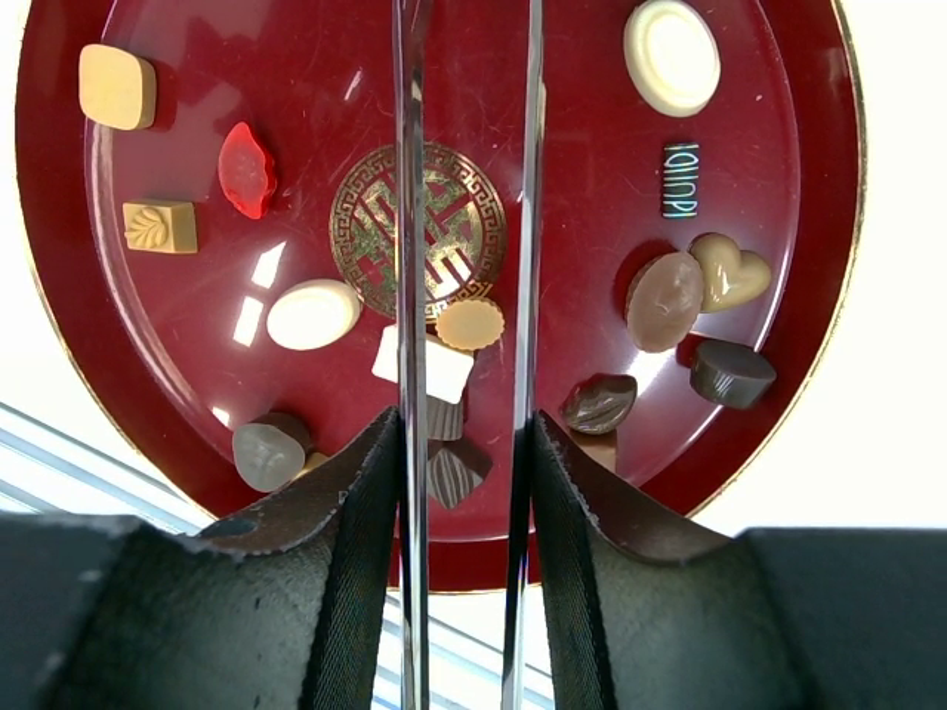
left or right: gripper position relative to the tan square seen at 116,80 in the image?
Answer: right
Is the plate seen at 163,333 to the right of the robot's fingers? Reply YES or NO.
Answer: NO
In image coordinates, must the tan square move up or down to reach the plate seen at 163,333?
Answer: down
